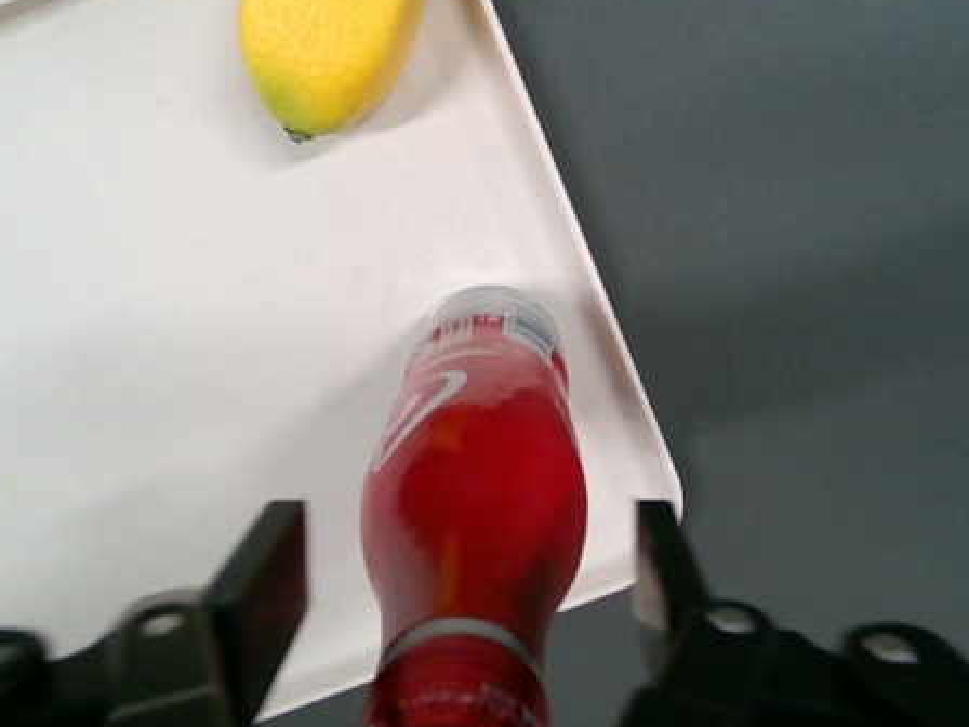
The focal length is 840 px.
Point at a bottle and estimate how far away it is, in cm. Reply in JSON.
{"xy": [474, 498], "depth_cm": 14.8}
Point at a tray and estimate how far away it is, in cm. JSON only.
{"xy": [115, 314], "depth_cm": 28.1}
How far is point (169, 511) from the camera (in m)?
0.295
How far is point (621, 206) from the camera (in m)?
0.279
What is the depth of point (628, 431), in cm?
29.3
